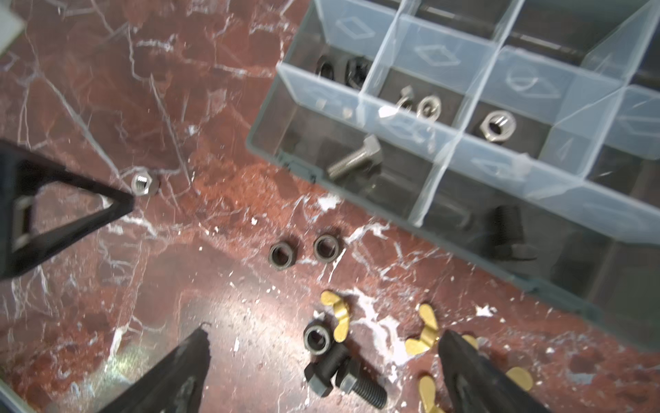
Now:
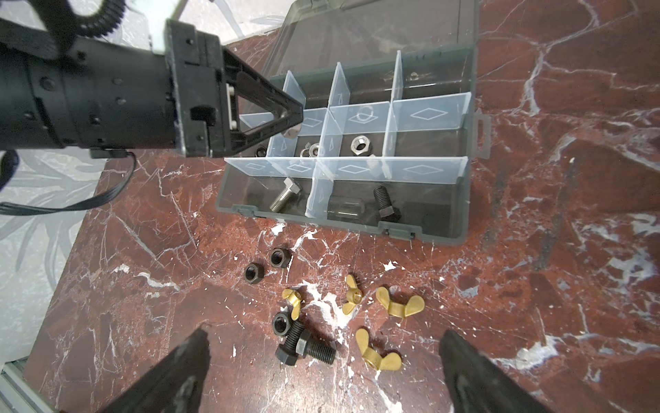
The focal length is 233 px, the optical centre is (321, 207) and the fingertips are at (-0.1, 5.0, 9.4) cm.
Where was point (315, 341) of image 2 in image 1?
[365, 377]
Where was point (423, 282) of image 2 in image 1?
[524, 346]
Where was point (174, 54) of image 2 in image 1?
out of view
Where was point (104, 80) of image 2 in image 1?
out of view
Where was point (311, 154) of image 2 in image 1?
[420, 112]
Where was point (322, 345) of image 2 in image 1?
[373, 384]
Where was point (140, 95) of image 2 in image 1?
out of view
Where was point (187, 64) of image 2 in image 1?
out of view
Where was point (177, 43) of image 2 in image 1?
out of view
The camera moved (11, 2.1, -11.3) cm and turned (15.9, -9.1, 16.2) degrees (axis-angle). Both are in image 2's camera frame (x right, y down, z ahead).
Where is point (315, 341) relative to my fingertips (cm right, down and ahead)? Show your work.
Same point in image 1: (365, 377)
Lens distortion: small
Without the rotation = (365, 377) rotated by (-15.9, 9.1, -16.2) degrees = (502, 489)
Parallax in x = 502 - 315 = 187 px
Pixels from centre = 502 - 321 = 181 px
Depth = (focal length · move right - pixels from centre · move ahead) / parallax = (233 · 11 - 181 · (-11.3)) / 187 = (2563 - (-2045.3)) / 187 = 4608.3 / 187 = 24.6 cm
Right of the camera ≈ -0.6 cm
Down from the camera ≈ 13.1 cm
Offset = (right, down, depth) - fingertips = (-0.6, 13.1, 24.6) - (-0.1, 5.0, 9.4) = (-0.5, 8.1, 15.2) cm
If I closed now, would that point be between the fingertips? no
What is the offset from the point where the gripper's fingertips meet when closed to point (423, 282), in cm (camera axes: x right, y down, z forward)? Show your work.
Same point in image 1: (524, 346)
Lens distortion: small
Without the rotation = (524, 346) rotated by (-15.9, 9.1, -16.2) degrees = (724, 393)
Parallax in x = 724 - 423 = 301 px
Pixels from centre = 724 - 321 = 403 px
Depth = (focal length · move right - pixels from centre · move ahead) / parallax = (233 · 11 - 403 · (-11.3)) / 301 = (2563 - (-4553.9)) / 301 = 7116.9 / 301 = 23.6 cm
Right of the camera ≈ 10.3 cm
Down from the camera ≈ 7.0 cm
Offset = (right, down, depth) - fingertips = (10.3, 7.0, 23.6) - (-0.1, 5.0, 9.4) = (10.4, 2.0, 14.2) cm
If I closed now, would that point be between the fingertips? no
